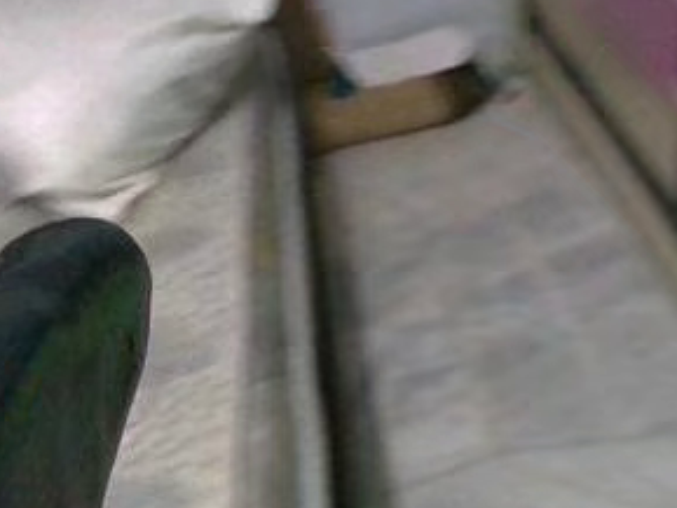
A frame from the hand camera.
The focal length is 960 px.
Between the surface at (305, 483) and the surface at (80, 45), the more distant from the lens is the surface at (80, 45).
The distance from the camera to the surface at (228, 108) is 104.1 centimeters.
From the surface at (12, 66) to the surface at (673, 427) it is 78.7 centimeters.
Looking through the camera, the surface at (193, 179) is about 92.7 centimeters away.
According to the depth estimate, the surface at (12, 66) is 93.9 centimeters from the camera.
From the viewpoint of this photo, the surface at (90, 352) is 8.5 centimeters away.
